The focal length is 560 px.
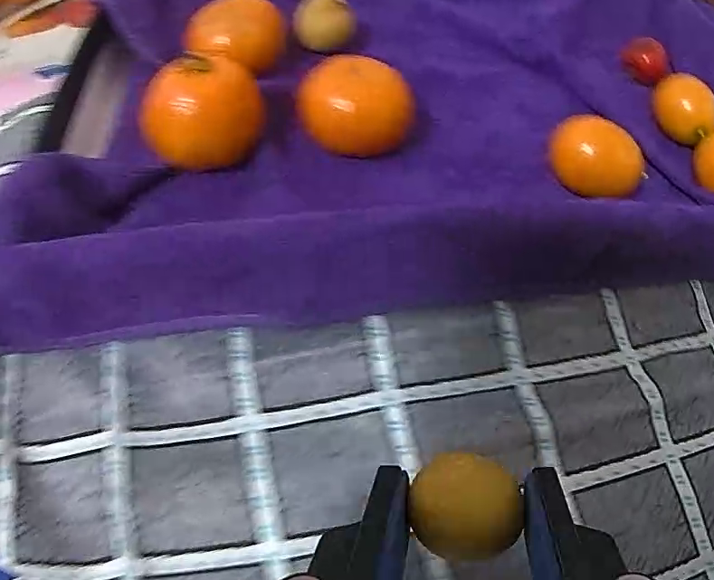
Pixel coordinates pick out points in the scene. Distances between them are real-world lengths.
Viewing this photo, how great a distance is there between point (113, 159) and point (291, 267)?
99 millimetres

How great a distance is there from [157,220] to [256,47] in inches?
3.37

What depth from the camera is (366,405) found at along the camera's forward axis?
16.0 centimetres

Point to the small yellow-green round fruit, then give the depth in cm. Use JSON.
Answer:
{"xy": [466, 504], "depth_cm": 10.1}

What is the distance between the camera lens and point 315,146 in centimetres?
20.7

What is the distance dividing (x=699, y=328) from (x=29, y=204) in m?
0.236

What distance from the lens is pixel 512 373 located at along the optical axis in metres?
0.167

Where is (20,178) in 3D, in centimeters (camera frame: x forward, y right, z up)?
(15.3, -11.0, 3.7)

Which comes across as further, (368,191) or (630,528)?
(368,191)

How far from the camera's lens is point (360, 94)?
0.614 feet

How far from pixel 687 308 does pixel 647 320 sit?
2.1cm

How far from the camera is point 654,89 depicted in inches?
8.86

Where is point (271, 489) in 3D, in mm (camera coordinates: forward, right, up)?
(145, -25, -54)

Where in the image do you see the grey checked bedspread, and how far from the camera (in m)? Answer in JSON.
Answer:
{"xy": [566, 385], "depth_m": 0.165}

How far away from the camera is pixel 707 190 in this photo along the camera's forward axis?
0.201m

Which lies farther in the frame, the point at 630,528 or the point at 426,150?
the point at 426,150

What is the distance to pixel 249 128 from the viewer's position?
0.189 meters

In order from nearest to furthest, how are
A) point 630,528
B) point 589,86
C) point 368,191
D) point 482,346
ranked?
point 630,528 → point 482,346 → point 368,191 → point 589,86

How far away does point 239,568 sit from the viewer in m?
0.132

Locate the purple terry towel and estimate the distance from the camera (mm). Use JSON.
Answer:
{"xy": [385, 249], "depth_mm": 155}
